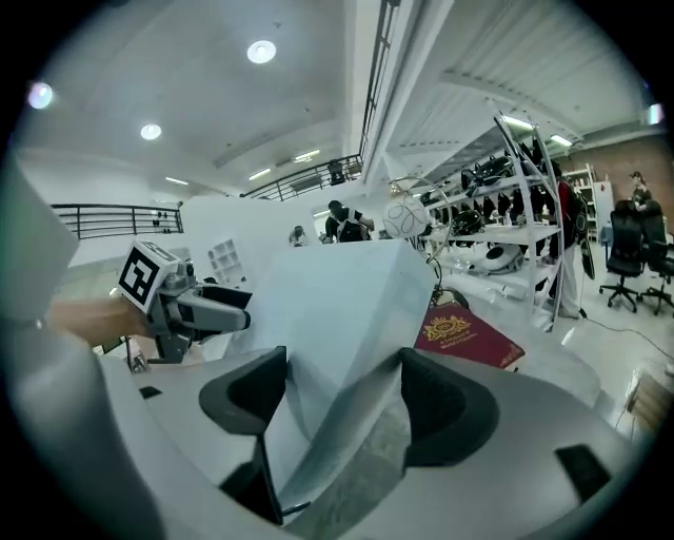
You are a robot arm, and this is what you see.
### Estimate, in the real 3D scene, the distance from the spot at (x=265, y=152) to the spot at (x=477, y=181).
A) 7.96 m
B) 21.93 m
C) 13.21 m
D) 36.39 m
A) 7.96 m

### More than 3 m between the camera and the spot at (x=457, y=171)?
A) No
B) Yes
A) No

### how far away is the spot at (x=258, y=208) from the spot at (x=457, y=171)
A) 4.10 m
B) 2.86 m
A) 4.10 m

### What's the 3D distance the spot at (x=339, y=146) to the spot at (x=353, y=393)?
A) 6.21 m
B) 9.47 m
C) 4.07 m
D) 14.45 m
B) 9.47 m

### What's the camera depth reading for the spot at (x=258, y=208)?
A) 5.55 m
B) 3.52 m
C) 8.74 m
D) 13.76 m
B) 3.52 m

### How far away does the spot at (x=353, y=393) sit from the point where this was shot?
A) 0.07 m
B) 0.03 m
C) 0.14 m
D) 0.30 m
A) 0.07 m

